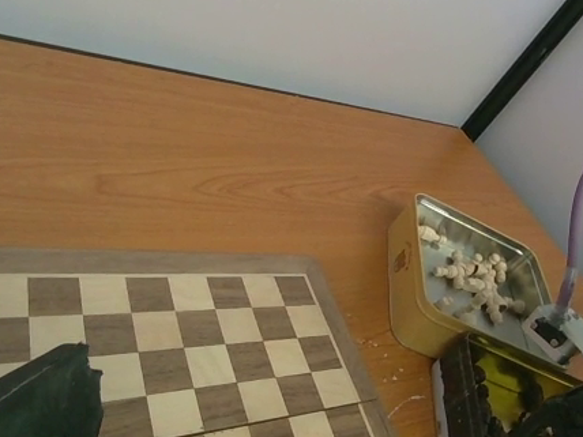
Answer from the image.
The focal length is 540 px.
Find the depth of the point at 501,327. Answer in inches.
Roughly 23 inches.
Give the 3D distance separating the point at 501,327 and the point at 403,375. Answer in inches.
The distance is about 7 inches.
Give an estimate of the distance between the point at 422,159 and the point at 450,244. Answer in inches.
My estimate is 8 inches.
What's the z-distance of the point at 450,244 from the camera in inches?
Depth: 26 inches.
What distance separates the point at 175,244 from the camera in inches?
The depth is 18 inches.
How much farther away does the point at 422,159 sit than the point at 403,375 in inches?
By about 13 inches.
